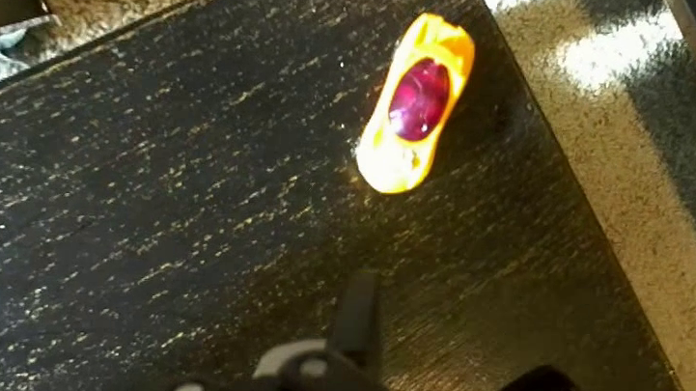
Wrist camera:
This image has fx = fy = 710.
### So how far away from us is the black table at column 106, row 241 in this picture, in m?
0.274 m.

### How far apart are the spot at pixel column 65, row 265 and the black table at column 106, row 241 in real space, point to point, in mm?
16 mm.

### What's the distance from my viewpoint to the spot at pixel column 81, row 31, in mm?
673 mm.

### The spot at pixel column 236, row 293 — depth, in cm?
28.4 cm.

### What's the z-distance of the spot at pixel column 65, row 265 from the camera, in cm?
27.1 cm.

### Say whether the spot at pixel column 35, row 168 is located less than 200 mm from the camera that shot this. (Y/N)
N.

